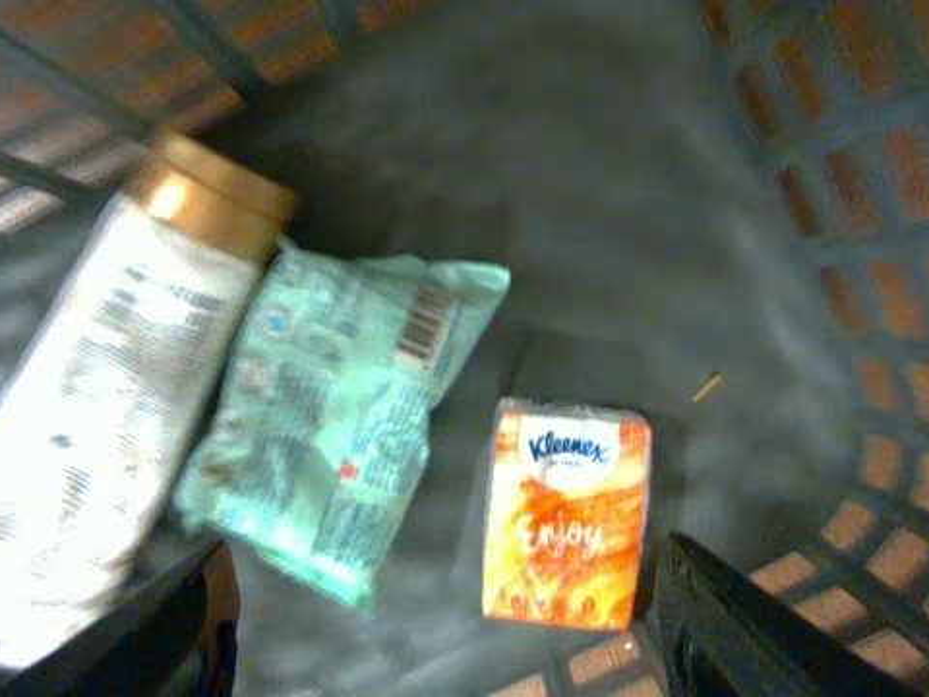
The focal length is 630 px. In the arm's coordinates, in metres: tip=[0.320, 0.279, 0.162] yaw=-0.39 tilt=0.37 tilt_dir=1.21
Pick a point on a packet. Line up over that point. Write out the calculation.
Packet: pixel (360, 332)
Spot straight below the gripper: (452, 404)
Gap right in the picture ≈ -0.029 m
Gap up in the picture ≈ 0.029 m
Picture right, in the arm's axes = (cos(yaw), sin(yaw)) = (cos(-0.39), sin(-0.39)) = (0.925, -0.380)
Picture up, in the arm's axes = (-sin(yaw), cos(yaw)) = (0.380, 0.925)
Move = gap right * picture right + gap up * picture up = -0.029 * (0.925, -0.380) + 0.029 * (0.380, 0.925) = (-0.016, 0.038) m
New position = tip + move = (0.320, 0.279) + (-0.016, 0.038) = (0.304, 0.317) m
Distance to move = sqrt((-0.016)^2 + 0.038^2) = 0.041 m
Lined up already (within 0.02 m)? 0.041 >= 0.02, so no
